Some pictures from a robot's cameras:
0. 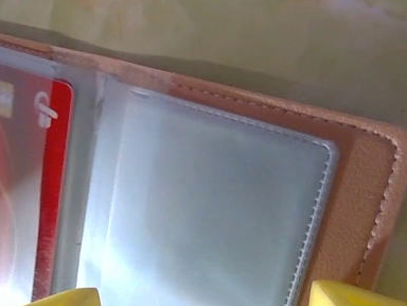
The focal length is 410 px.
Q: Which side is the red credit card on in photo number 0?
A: left
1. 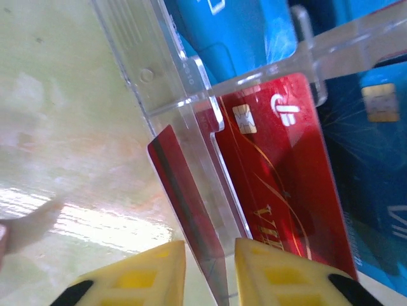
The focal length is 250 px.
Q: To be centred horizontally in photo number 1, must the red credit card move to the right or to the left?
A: left
